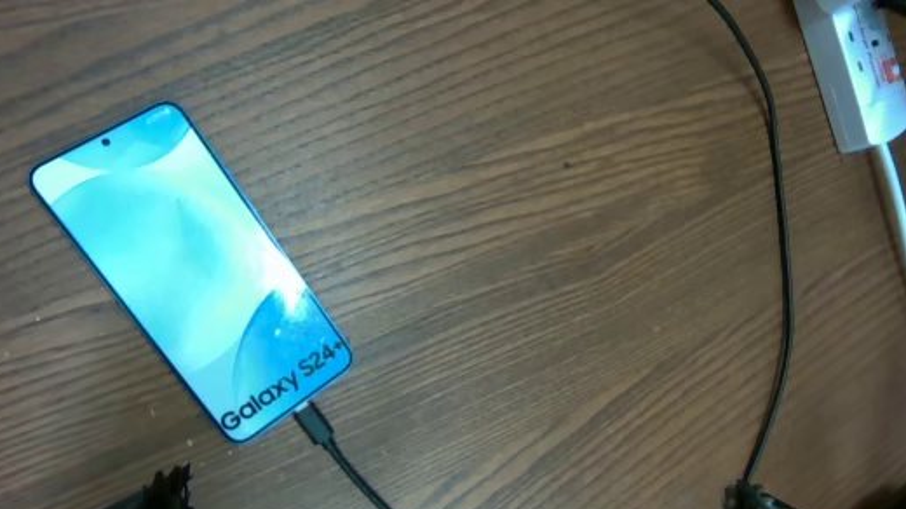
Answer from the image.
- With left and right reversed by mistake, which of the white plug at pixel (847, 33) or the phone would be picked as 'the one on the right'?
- The phone
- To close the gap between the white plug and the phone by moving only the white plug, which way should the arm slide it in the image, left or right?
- Left
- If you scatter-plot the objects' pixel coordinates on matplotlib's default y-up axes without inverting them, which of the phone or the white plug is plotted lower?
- The white plug
